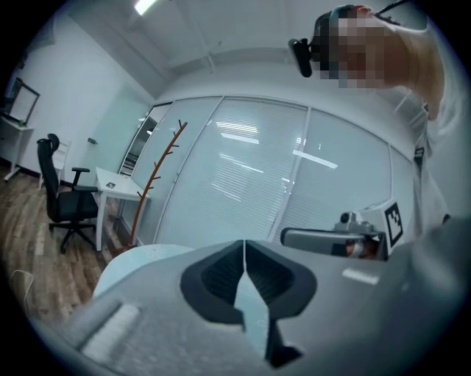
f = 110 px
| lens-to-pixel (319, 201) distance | 77.9cm |
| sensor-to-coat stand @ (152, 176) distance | 91.5cm |
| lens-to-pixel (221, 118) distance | 116.7cm |
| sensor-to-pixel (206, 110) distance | 125.7cm |
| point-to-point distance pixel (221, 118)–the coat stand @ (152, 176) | 97.4cm |
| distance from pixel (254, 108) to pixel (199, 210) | 125.3cm |
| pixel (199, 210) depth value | 99.1cm |
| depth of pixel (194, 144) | 116.5cm |
